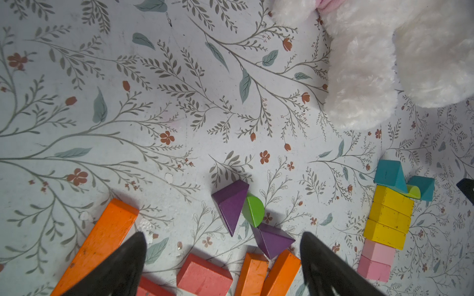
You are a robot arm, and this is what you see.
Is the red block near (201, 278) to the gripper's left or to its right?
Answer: left
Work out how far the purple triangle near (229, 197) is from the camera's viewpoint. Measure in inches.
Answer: 7.1 inches
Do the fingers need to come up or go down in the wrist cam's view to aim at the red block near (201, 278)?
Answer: down
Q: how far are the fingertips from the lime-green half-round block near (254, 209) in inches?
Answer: 4.0 inches
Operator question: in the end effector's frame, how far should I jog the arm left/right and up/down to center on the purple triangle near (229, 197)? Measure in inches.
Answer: right by 0.2 inches; down by 1.6 inches
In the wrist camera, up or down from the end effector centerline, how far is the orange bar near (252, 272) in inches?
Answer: down by 5.4 inches
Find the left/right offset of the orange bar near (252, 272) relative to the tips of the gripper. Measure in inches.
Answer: right by 1.3 inches
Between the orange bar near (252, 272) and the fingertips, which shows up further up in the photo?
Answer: the fingertips
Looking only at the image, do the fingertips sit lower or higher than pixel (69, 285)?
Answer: higher
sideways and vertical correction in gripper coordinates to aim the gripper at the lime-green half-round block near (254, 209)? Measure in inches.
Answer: right by 1.3 inches; down by 2.3 inches
